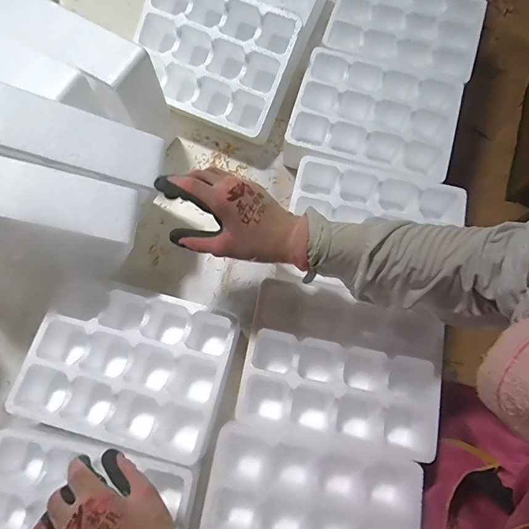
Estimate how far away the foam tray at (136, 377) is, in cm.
52.3
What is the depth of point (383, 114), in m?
0.607
